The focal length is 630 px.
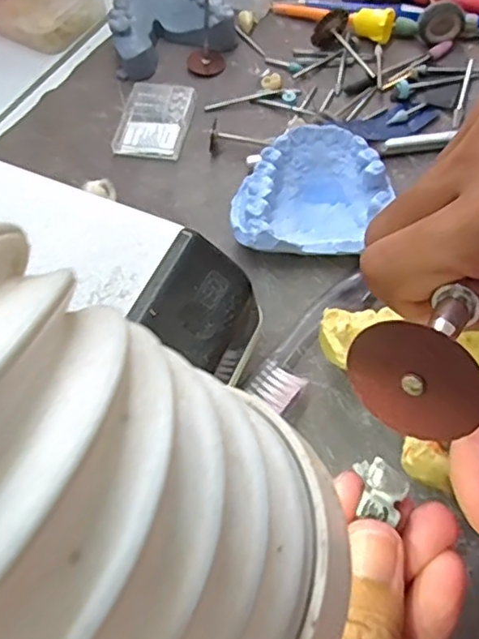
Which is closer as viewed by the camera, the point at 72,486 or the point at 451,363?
the point at 72,486

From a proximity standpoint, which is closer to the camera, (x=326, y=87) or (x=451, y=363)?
(x=451, y=363)

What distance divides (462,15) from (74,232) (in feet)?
0.802

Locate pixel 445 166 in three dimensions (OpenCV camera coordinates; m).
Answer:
(0.058, -0.043, 0.172)

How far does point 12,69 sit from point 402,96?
22.0 centimetres

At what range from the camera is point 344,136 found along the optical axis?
0.882 ft

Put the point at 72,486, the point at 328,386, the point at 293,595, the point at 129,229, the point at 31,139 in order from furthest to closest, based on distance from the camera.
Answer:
the point at 31,139 > the point at 328,386 > the point at 129,229 > the point at 293,595 > the point at 72,486

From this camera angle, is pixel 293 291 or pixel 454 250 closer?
pixel 454 250

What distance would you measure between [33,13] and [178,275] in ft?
0.778

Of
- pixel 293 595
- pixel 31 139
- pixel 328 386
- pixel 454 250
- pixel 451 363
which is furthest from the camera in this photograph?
pixel 31 139

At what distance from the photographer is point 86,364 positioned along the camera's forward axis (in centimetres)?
7.6

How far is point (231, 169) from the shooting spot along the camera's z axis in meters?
0.301

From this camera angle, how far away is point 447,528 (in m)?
0.167

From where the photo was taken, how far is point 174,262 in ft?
0.655

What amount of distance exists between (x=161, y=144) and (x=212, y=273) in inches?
5.00

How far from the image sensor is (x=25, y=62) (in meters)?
0.352

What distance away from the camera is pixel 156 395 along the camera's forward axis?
0.082 metres

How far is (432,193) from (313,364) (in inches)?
3.86

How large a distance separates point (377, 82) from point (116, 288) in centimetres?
19.4

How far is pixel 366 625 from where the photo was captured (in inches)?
6.07

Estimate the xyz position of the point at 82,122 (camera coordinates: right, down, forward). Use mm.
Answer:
(-82, -103, 322)

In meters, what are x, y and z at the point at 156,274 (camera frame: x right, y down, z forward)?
(-0.026, -0.014, 0.198)

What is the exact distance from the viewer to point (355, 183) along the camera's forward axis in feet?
0.876
